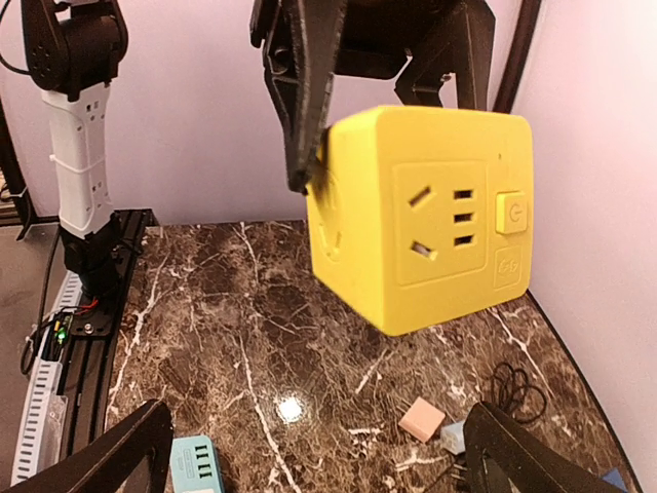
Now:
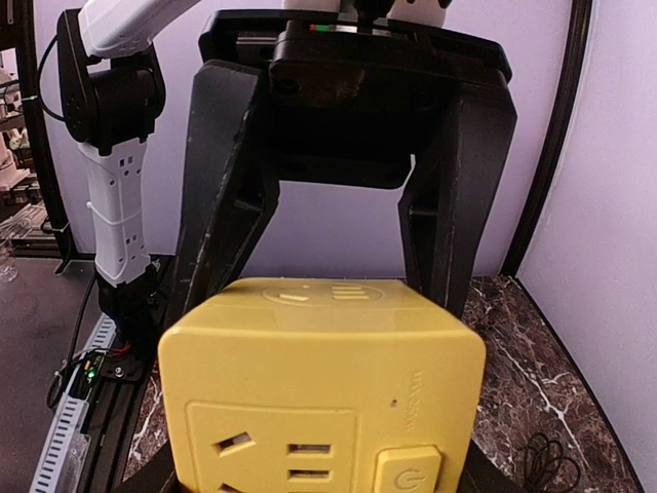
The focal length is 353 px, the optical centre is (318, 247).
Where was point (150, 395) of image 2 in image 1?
[121, 348]
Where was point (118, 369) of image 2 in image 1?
[88, 325]
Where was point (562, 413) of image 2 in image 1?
[524, 345]
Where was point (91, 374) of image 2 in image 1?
[62, 335]
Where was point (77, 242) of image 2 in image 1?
[36, 207]
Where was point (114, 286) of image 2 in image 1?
[82, 237]
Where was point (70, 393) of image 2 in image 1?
[42, 357]
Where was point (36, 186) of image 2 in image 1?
out of view
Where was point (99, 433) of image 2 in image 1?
[75, 393]
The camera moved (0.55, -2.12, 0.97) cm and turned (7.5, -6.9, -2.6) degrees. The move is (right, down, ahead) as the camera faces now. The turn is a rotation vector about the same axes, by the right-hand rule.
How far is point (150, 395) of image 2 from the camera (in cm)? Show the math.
Same point in image 1: (121, 348)
Lens distortion: too large to triangulate
Depth ≈ 42.1 cm
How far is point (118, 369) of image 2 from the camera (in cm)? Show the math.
Same point in image 1: (88, 325)
Lens distortion: too large to triangulate
Depth ≈ 44.2 cm
